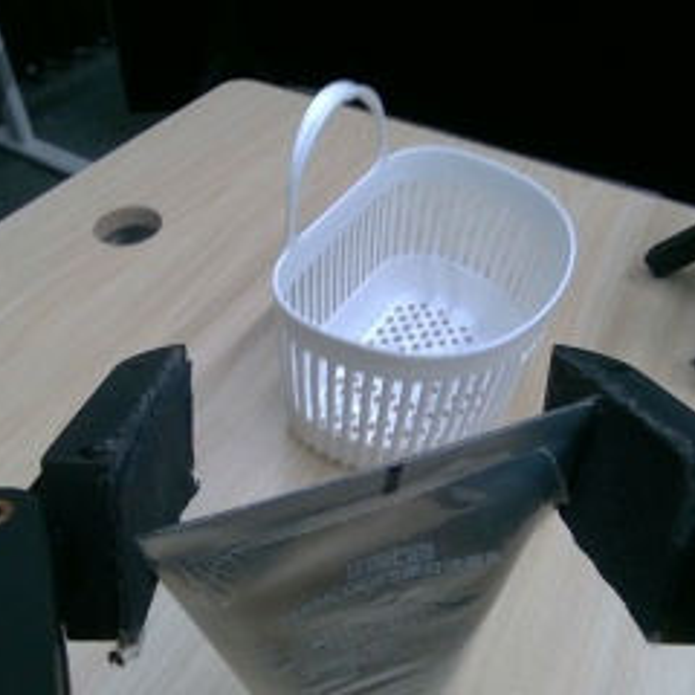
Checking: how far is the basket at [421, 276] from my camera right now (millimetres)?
400 millimetres
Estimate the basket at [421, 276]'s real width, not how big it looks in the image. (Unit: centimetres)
11.6 centimetres
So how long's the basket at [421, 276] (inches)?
7.0 inches
